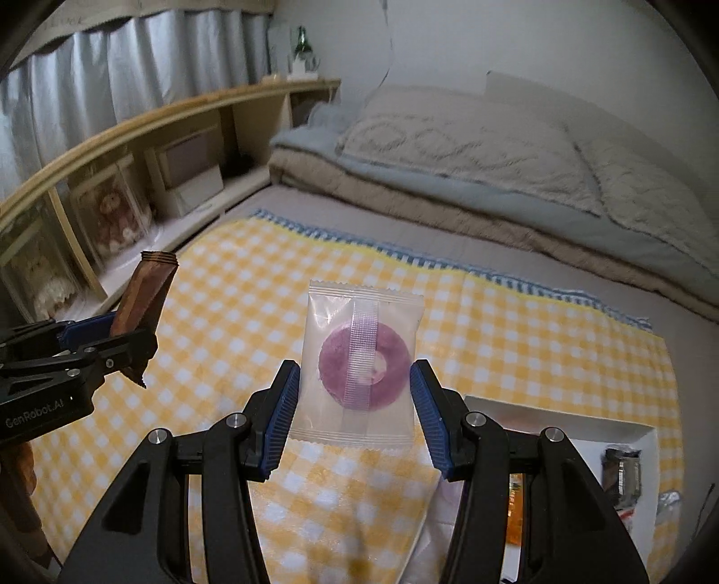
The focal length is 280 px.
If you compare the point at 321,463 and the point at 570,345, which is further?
the point at 570,345

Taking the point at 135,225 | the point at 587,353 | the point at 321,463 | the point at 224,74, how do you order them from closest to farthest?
the point at 321,463 < the point at 587,353 < the point at 135,225 < the point at 224,74

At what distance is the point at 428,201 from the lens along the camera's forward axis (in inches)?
22.93

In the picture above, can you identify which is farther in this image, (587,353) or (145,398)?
(587,353)

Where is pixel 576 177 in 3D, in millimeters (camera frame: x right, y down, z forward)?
(561, -297, 479)

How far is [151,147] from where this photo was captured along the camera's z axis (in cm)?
48.0

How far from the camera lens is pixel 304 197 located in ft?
2.202

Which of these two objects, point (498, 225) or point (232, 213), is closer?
point (498, 225)

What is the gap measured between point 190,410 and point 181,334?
12.1cm

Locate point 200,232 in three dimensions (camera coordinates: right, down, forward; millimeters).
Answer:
(-353, -144, 557)

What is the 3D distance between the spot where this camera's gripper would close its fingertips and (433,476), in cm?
18.5

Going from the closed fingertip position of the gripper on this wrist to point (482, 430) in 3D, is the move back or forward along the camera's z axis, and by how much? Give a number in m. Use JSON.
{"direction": "back", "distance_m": 0.062}

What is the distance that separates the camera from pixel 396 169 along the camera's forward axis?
0.589 m

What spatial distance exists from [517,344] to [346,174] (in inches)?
20.46

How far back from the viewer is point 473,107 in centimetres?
60.3

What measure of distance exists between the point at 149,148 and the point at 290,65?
56.4cm

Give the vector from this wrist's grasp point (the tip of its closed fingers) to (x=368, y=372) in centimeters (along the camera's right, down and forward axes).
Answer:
(0.5, -0.5, -1.8)

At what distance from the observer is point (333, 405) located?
11.0 centimetres

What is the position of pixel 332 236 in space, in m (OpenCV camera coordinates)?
(-0.040, -0.113, 0.527)

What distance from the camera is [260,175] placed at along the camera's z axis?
0.733 metres

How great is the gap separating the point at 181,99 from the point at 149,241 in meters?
0.550

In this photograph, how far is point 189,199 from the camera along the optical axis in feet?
1.879

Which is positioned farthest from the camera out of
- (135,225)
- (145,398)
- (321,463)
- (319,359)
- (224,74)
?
(224,74)

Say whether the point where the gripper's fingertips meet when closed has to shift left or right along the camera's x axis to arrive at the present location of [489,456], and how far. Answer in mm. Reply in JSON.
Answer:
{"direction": "right", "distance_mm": 34}

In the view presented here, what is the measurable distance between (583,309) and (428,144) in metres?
0.499

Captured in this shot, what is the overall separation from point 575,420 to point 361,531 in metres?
0.245

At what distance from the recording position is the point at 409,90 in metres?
0.688
